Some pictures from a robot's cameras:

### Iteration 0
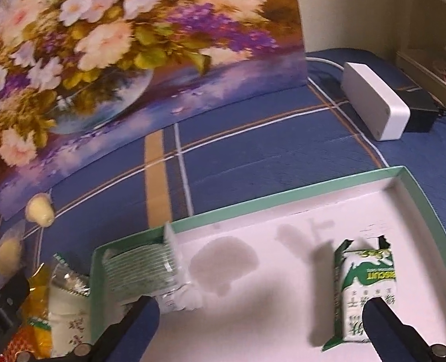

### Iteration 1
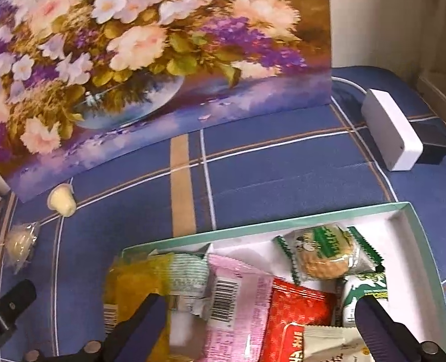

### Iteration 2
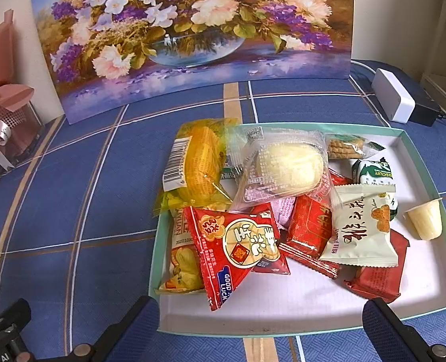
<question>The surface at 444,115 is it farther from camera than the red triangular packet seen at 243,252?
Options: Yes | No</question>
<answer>Yes</answer>
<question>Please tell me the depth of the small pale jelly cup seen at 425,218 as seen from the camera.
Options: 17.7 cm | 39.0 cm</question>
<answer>17.7 cm</answer>
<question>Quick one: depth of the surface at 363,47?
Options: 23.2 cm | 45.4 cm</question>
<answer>45.4 cm</answer>
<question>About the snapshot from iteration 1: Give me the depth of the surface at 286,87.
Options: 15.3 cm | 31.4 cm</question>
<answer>31.4 cm</answer>
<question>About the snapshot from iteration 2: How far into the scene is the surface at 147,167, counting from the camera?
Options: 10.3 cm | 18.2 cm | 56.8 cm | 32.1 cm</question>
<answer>32.1 cm</answer>
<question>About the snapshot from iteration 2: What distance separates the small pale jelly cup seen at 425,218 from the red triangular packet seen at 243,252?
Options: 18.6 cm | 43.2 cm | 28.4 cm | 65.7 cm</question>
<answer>18.6 cm</answer>
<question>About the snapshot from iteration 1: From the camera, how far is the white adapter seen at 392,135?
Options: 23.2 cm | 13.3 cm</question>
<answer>23.2 cm</answer>
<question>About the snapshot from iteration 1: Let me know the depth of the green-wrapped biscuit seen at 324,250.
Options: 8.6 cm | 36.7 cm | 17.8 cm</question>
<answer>17.8 cm</answer>
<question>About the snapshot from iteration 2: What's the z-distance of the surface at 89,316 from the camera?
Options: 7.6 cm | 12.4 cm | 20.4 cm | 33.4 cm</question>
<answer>20.4 cm</answer>
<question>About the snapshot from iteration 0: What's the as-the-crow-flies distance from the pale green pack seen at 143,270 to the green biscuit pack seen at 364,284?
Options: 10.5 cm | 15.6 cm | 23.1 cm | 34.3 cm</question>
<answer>15.6 cm</answer>
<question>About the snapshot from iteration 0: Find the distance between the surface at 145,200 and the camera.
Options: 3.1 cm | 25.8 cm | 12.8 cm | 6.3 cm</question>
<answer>25.8 cm</answer>
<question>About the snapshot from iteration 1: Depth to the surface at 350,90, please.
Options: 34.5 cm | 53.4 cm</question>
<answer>34.5 cm</answer>
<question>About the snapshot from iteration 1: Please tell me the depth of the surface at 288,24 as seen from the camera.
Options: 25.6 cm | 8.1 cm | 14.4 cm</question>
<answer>25.6 cm</answer>
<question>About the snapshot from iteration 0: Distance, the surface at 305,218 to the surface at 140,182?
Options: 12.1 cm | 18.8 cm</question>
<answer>18.8 cm</answer>
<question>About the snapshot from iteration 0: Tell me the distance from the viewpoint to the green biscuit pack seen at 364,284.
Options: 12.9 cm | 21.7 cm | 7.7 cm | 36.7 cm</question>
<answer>12.9 cm</answer>
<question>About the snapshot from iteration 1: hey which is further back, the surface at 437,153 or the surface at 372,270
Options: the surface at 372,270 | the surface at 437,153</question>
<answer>the surface at 437,153</answer>
